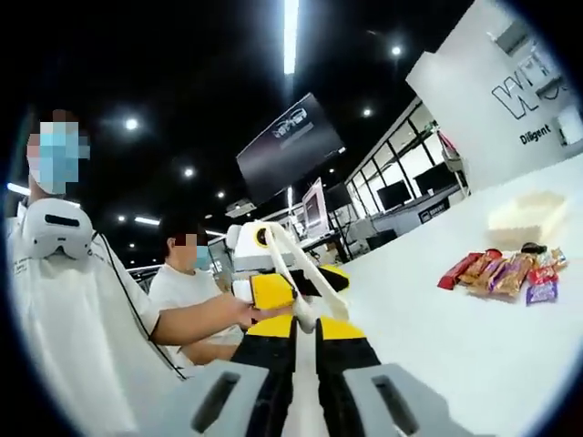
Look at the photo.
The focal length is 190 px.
nearer item, the point at x=194, y=333 vs the point at x=321, y=130: point at x=194, y=333
spatial distance the point at x=408, y=112 to the point at x=386, y=264 (centimetres): 381.8
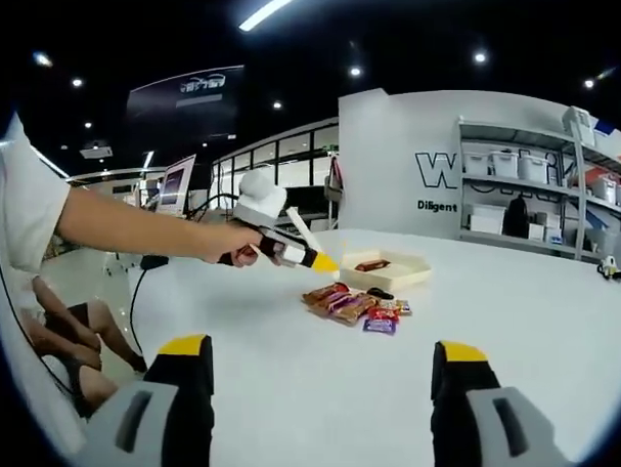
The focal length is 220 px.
nearer item, the point at x=237, y=153 vs the point at x=432, y=95: point at x=432, y=95
spatial distance the point at x=390, y=314 to the point at x=316, y=330 (centimetres): 10.5
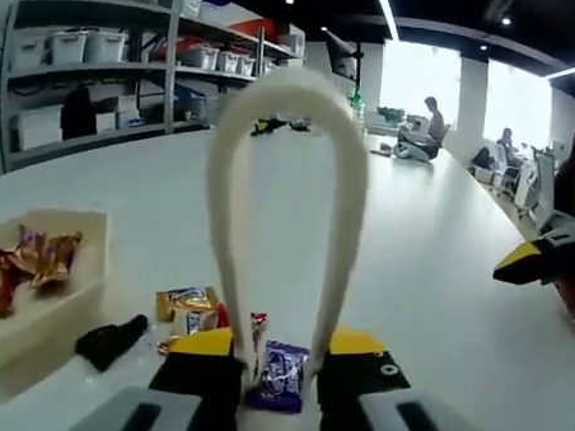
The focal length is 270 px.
nearer item, the point at x=431, y=228 vs the point at x=426, y=171: point at x=431, y=228
spatial distance the point at x=283, y=294 to the point at x=429, y=169 (centimetres): 70.3
